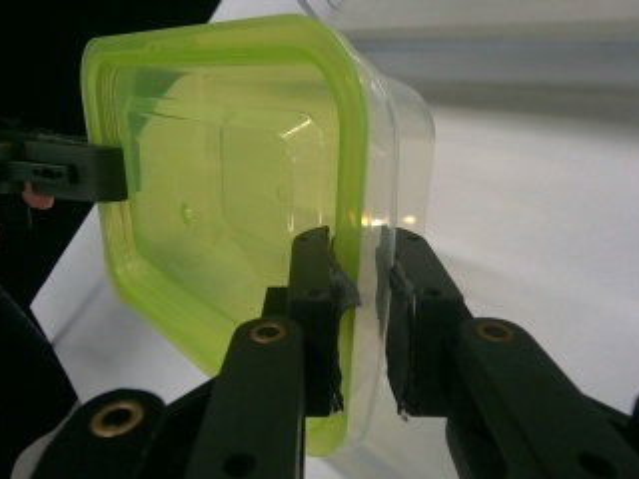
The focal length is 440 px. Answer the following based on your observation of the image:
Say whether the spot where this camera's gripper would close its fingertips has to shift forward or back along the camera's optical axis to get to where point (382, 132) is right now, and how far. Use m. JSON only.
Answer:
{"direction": "back", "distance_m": 0.026}

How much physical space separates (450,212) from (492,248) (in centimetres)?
2.7

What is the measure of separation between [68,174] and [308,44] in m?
0.135

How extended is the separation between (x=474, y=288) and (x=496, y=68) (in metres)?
0.115

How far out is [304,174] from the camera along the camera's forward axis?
0.132 m

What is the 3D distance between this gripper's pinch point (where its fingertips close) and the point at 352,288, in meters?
0.023

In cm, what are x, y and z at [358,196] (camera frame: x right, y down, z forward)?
(0.8, -0.9, 8.6)

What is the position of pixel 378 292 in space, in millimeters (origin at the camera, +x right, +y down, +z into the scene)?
(13, 11, 94)

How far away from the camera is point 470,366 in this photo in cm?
6.1

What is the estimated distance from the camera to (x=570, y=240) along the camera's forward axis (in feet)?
0.550

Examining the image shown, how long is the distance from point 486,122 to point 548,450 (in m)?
0.193

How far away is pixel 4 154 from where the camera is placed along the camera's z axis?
0.174 m

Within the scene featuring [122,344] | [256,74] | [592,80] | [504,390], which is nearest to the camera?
[504,390]

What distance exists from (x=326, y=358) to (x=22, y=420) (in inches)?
55.13

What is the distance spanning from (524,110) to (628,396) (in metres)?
0.126

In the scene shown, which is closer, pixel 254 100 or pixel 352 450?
pixel 254 100

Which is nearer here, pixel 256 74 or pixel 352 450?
pixel 256 74

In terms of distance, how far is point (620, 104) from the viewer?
0.177 meters

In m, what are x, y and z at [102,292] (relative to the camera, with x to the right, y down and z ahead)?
(-0.176, 0.043, 0.352)

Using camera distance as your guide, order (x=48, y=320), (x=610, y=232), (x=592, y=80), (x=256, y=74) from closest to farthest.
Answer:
(x=256, y=74) → (x=610, y=232) → (x=592, y=80) → (x=48, y=320)

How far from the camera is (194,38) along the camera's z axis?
12.5cm

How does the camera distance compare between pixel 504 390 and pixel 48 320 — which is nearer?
pixel 504 390

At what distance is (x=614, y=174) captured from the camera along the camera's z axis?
16.8 centimetres

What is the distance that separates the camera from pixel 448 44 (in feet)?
0.785

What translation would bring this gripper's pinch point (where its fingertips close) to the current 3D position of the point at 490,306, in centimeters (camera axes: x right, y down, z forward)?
(6.0, 2.1, 6.3)

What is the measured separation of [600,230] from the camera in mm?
163

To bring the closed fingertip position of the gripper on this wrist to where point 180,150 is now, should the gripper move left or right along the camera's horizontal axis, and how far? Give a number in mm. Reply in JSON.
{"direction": "left", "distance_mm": 64}
